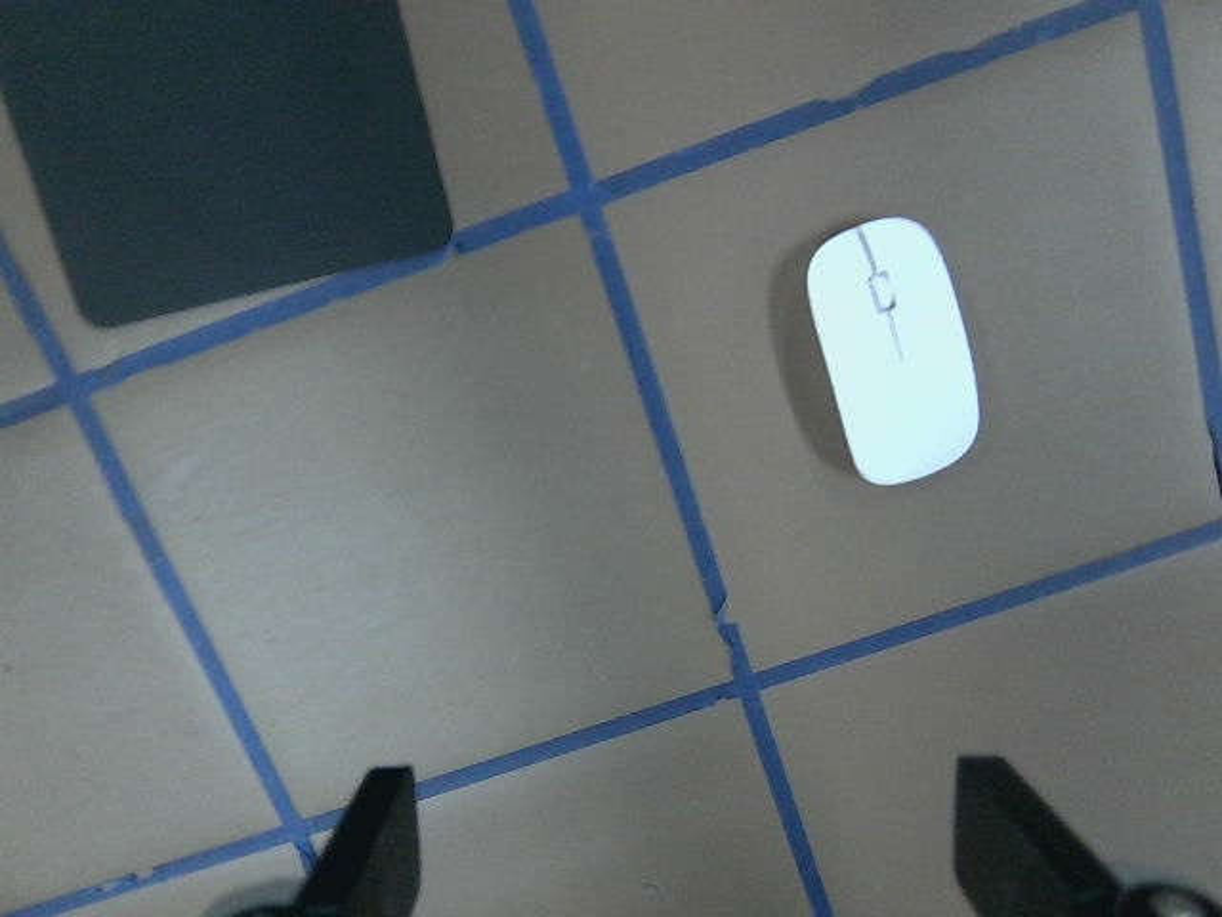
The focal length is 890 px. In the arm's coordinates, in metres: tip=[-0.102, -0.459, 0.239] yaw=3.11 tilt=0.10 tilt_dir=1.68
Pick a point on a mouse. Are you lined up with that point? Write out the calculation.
Mouse: pixel (884, 304)
Where the gripper would land: (634, 473)
Error right in the image ~ 0.103 m
Error up in the image ~ 0.074 m
Image right, in the arm's axes = (cos(yaw), sin(yaw)) = (cos(3.11), sin(3.11)) = (-1.000, 0.032)
Image up, in the arm's axes = (-sin(yaw), cos(yaw)) = (-0.032, -1.000)
Move = error right * image right + error up * image up = 0.103 * (-1.000, 0.032) + 0.074 * (-0.032, -1.000) = (-0.105, -0.071) m
Goal = tip + move = (-0.102, -0.459) + (-0.105, -0.071) = (-0.207, -0.530) m
Distance to move = sqrt((-0.105)**2 + (-0.071)**2) = 0.127 m
Lined up (within 0.02 m)? 0.127 >= 0.02, so no
